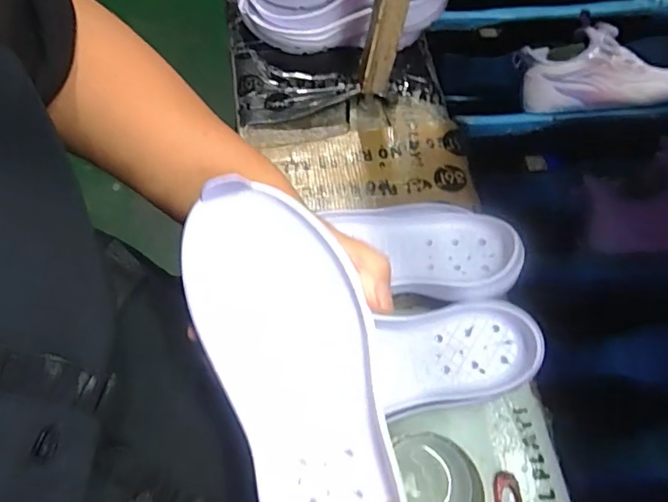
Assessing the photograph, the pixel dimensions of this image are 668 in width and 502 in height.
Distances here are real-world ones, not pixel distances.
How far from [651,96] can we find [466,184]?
28.7 cm

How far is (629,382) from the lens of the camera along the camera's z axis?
1.797ft

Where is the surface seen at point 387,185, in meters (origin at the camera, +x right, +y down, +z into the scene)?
(0.053, -0.069, 0.548)

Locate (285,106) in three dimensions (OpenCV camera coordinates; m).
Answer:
(-0.057, -0.163, 0.567)

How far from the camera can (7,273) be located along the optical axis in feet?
0.605

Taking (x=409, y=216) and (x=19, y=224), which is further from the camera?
(x=409, y=216)

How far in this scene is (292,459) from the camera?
0.900 ft

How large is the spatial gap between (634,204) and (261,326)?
48.4cm

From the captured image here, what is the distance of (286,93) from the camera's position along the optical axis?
57.6 cm

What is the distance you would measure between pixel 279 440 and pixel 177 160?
18.0 cm

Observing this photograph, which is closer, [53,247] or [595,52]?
[53,247]

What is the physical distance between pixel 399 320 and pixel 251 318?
0.184 metres

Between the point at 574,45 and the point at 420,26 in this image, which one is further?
the point at 574,45

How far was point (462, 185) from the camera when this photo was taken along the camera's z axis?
559mm

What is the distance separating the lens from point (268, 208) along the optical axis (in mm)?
258

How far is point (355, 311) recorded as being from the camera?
271mm

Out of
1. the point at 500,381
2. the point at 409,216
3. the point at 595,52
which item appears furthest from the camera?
the point at 595,52

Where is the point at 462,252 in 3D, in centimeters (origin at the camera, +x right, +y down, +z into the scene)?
(10.8, 0.0, 46.0)

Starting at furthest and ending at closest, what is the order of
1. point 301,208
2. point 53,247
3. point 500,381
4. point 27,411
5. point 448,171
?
point 448,171, point 500,381, point 301,208, point 53,247, point 27,411

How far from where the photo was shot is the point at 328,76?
59.2 cm

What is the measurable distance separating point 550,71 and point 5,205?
64.1 centimetres

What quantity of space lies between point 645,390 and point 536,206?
21.0cm

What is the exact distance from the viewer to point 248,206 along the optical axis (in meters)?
0.258
